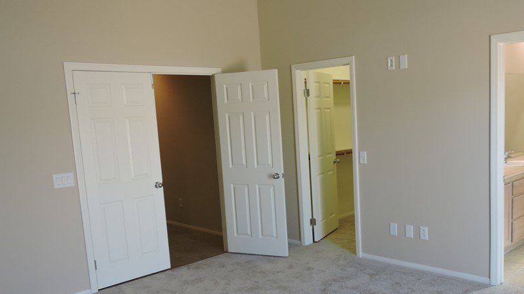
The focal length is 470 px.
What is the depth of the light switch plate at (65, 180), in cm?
412.3
